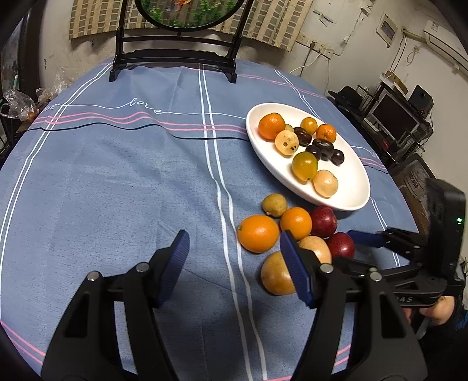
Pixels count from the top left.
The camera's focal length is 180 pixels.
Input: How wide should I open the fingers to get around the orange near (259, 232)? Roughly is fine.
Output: about 37 millimetres
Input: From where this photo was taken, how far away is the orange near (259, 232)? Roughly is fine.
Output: about 155 millimetres
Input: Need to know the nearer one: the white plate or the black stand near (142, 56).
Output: the white plate
